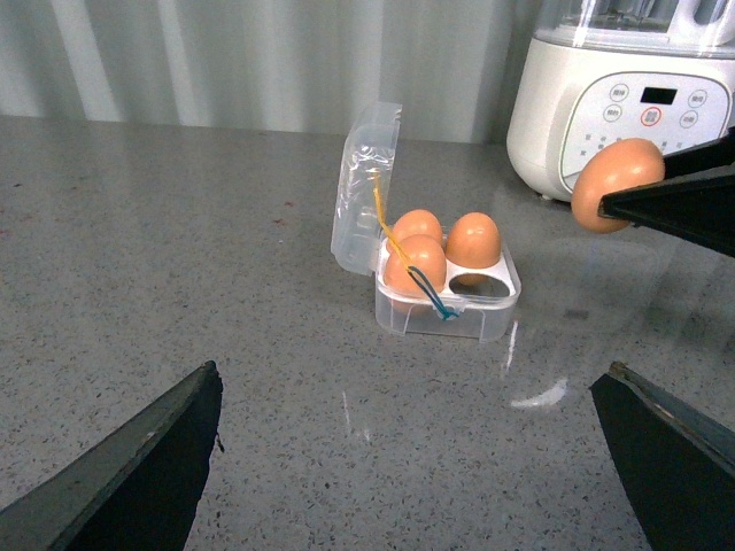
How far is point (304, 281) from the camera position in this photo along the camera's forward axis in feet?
1.23

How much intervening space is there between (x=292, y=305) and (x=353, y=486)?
15.6 centimetres

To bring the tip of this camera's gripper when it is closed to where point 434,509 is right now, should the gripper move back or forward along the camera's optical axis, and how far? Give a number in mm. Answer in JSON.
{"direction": "forward", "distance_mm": 113}

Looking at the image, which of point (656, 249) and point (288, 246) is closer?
point (288, 246)

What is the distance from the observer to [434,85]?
2.325 ft

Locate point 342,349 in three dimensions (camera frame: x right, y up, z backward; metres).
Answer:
(-0.016, -0.045, -0.307)

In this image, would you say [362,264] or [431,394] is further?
[362,264]

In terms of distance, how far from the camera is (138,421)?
0.256ft

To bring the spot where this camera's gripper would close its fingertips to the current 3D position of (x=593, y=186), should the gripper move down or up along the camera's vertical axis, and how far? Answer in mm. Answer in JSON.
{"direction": "up", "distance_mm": 73}

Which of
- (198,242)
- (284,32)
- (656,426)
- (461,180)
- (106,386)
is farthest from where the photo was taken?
(284,32)

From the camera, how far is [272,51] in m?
0.69

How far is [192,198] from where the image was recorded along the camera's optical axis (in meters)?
0.51

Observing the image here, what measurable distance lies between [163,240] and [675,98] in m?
0.51

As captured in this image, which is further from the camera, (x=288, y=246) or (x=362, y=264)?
(x=288, y=246)

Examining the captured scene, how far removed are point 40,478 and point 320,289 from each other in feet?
0.69

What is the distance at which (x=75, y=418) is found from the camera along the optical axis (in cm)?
25.0

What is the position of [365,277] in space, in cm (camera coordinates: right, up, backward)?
(-0.1, 0.4, -38.2)

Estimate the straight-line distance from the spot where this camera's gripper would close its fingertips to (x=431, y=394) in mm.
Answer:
184

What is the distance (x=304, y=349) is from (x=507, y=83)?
58.7 centimetres

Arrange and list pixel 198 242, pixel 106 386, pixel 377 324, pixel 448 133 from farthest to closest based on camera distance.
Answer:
pixel 448 133, pixel 198 242, pixel 377 324, pixel 106 386

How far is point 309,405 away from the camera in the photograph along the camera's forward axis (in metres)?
0.27

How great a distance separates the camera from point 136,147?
657mm

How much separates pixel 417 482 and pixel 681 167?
0.741ft

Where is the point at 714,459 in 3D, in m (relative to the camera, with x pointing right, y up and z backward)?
(0.054, -0.028, -0.071)

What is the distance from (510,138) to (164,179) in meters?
0.43

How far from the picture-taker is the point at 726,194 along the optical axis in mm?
199

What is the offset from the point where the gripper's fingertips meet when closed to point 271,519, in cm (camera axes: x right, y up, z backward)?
(-5.2, -8.7, -10.6)
